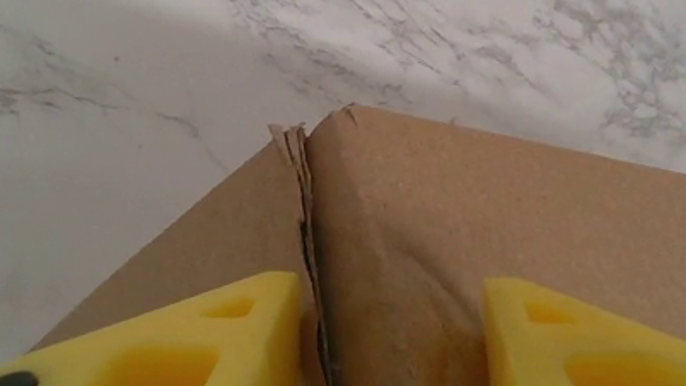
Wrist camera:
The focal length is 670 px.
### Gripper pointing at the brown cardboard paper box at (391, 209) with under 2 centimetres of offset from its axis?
yes

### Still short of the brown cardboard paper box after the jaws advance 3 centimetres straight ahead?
no

